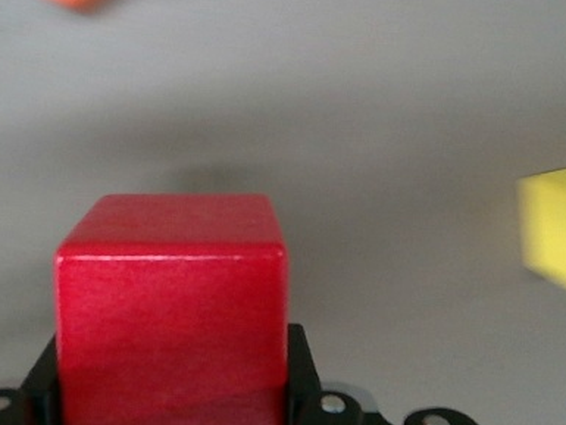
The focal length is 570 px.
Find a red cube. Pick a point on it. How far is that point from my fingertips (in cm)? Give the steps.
Where the fingertips would meet: at (180, 352), depth ~ 16.4 cm
Red cube: at (171, 281), depth ~ 12.3 cm
Ahead = object depth - fingertip depth = 12.3 - 16.4 = -4.1 cm
Right of the fingertips ~ 0.1 cm
Down from the fingertips ~ -3.1 cm
Straight-line distance = sqrt(ahead**2 + right**2 + down**2) = sqrt((-4.1)**2 + 0.1**2 + (-3.1)**2) = 5.1 cm
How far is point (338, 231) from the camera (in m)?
0.286
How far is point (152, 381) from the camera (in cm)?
12.7
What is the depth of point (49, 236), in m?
0.270
